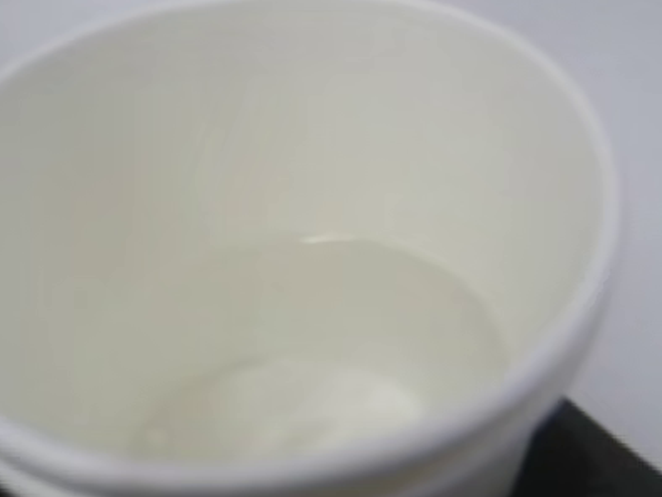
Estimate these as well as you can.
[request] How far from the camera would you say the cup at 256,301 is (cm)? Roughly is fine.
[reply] Roughly 13 cm.
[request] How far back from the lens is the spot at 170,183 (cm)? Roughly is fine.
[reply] Around 11 cm.
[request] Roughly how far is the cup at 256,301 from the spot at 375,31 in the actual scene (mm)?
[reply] Somewhere around 49 mm.
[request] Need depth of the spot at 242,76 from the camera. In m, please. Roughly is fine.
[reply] Close to 0.11 m.
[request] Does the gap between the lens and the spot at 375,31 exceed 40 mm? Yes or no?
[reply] yes
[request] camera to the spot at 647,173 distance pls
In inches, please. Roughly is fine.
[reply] Its depth is about 11 in.
